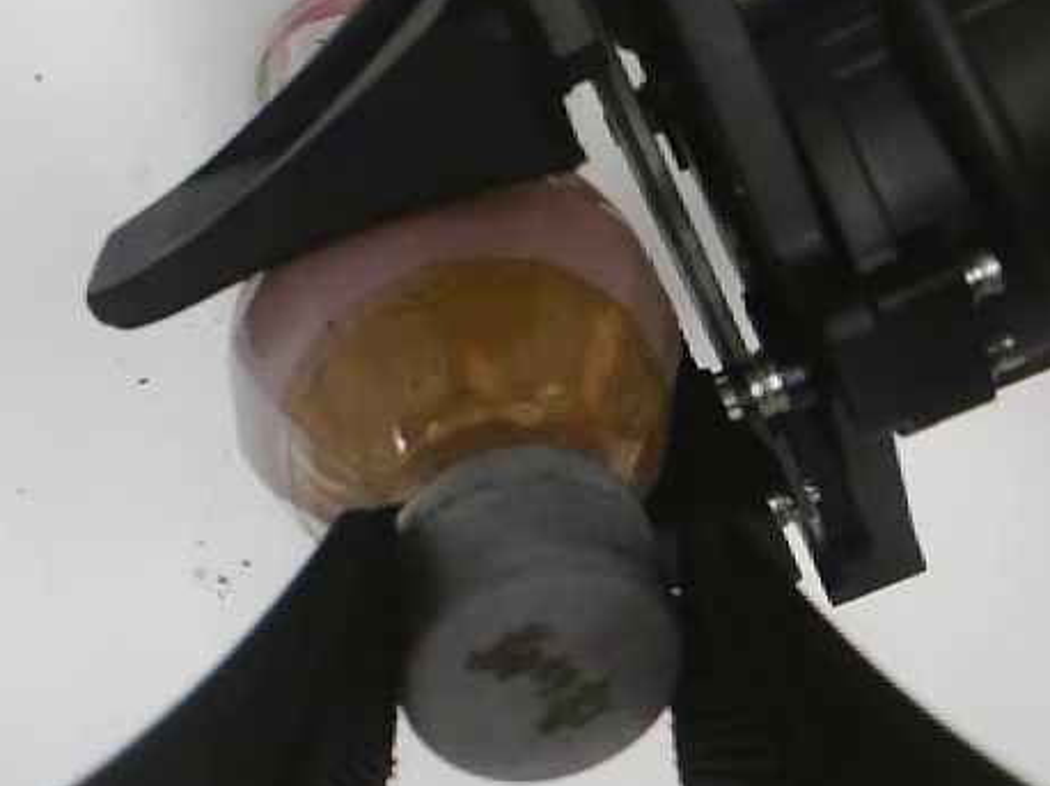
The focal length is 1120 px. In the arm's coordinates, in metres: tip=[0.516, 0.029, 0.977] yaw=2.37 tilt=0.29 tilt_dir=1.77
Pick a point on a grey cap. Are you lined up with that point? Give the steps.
Grey cap: at (535, 631)
Spot straight below the gripper: (542, 605)
Error right in the picture: about -0.004 m
Error up in the picture: about 0.013 m (measured in the arm's xy plane; from this camera angle, the point appears below the landing spot)
Picture right, in the arm's axes = (cos(yaw), sin(yaw)) = (cos(2.37), sin(2.37)) = (-0.717, 0.697)
Picture up, in the arm's axes = (-sin(yaw), cos(yaw)) = (-0.697, -0.717)
Move = error right * picture right + error up * picture up = -0.004 * (-0.717, 0.697) + 0.013 * (-0.697, -0.717) = (-0.006, -0.012) m
Goal = tip + move = (0.516, 0.029) + (-0.006, -0.012) = (0.510, 0.017) m
Length of the move = sqrt((-0.006)^2 + (-0.012)^2) = 0.013 m
Lined up (within 0.02 m)? 0.013 < 0.02, so yes
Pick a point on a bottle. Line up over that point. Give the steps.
Bottle: at (448, 356)
Spot straight below the gripper: (542, 605)
Error right in the picture: about -0.005 m
Error up in the picture: about 0.018 m
Picture right, in the arm's axes = (cos(yaw), sin(yaw)) = (cos(2.37), sin(2.37)) = (-0.717, 0.697)
Picture up, in the arm's axes = (-sin(yaw), cos(yaw)) = (-0.697, -0.717)
Move = error right * picture right + error up * picture up = -0.005 * (-0.717, 0.697) + 0.018 * (-0.697, -0.717) = (-0.009, -0.016) m
Goal = tip + move = (0.516, 0.029) + (-0.009, -0.016) = (0.507, 0.013) m
Length of the move = sqrt((-0.009)^2 + (-0.016)^2) = 0.018 m
Lined up before moving (within 0.02 m)? 0.018 < 0.02, so yes
